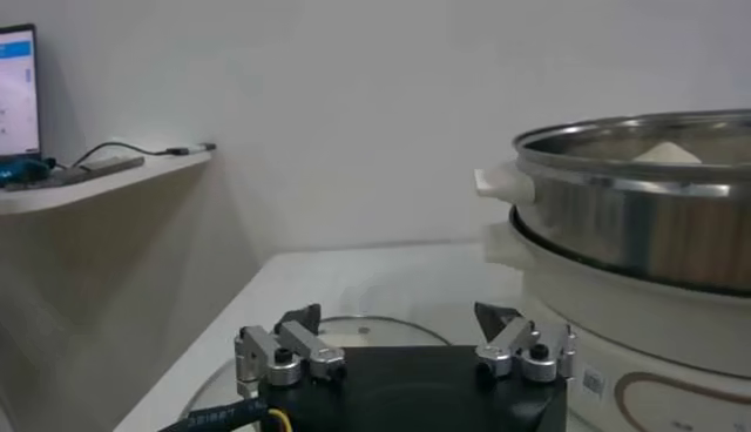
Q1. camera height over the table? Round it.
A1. About 11 inches

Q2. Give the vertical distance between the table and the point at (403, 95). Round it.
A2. About 10 inches

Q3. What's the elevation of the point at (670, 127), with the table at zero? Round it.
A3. About 8 inches

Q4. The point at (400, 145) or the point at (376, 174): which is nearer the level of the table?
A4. The point at (376, 174)

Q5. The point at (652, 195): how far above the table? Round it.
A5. About 8 inches

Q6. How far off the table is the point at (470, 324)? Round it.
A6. About 0 inches

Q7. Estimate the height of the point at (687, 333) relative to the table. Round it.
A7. About 5 inches

